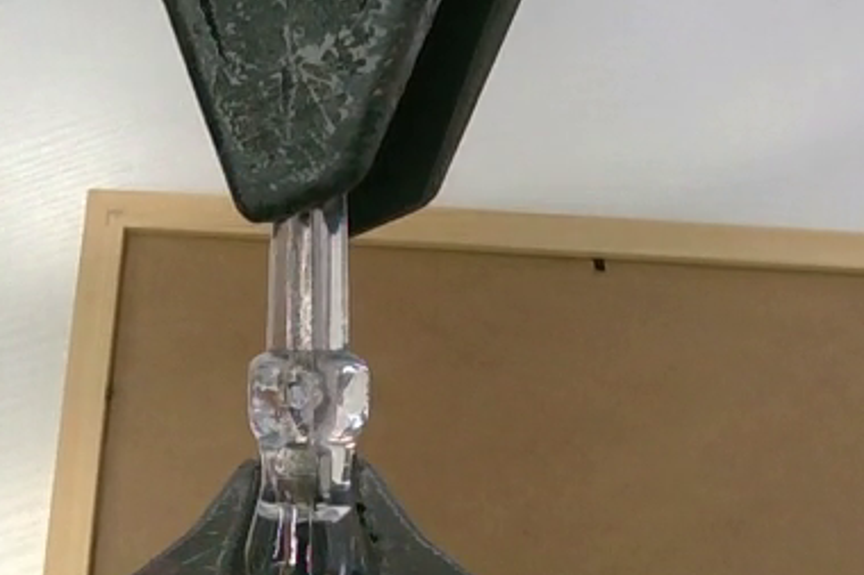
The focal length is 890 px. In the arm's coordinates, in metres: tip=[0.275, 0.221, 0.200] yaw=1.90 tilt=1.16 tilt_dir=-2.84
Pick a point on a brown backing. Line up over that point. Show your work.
Brown backing: at (678, 457)
Spot straight below the gripper: (309, 482)
Offset right in the picture ≈ 0.155 m
Offset up in the picture ≈ 0.039 m
Picture right, in the arm's axes = (cos(yaw), sin(yaw)) = (cos(1.90), sin(1.90)) = (-0.323, 0.946)
Picture up, in the arm's axes = (-sin(yaw), cos(yaw)) = (-0.946, -0.323)
Move = offset right × picture right + offset up × picture up = 0.155 × (-0.323, 0.946) + 0.039 × (-0.946, -0.323) = (-0.087, 0.134) m
Goal = tip + move = (0.275, 0.221) + (-0.087, 0.134) = (0.188, 0.355) m
Length of the move = √((-0.087)² + 0.134²) = 0.160 m
Lined up to begin with (within 0.02 m)? 0.160 ≥ 0.02, so no
